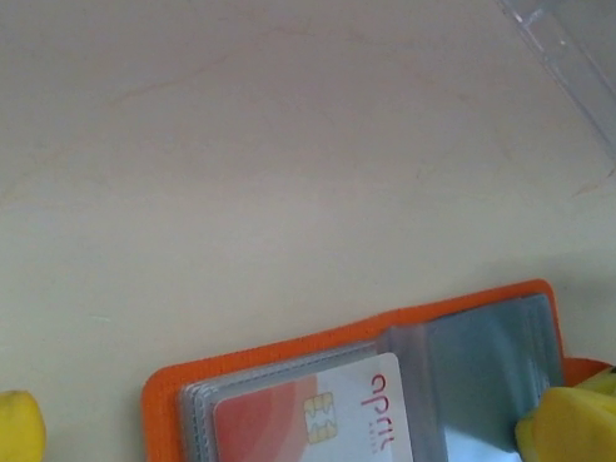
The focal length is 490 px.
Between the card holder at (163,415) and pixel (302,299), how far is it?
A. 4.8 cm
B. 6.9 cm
A. 4.8 cm

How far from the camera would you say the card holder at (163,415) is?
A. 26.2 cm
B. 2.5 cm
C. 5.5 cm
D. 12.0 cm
D. 12.0 cm

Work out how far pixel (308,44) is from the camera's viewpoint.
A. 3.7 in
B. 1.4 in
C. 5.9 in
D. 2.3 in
C. 5.9 in

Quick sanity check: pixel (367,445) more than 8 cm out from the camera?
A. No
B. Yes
B. Yes

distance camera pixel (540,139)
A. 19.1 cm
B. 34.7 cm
A. 19.1 cm

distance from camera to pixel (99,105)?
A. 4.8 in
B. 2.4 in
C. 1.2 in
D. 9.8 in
A. 4.8 in

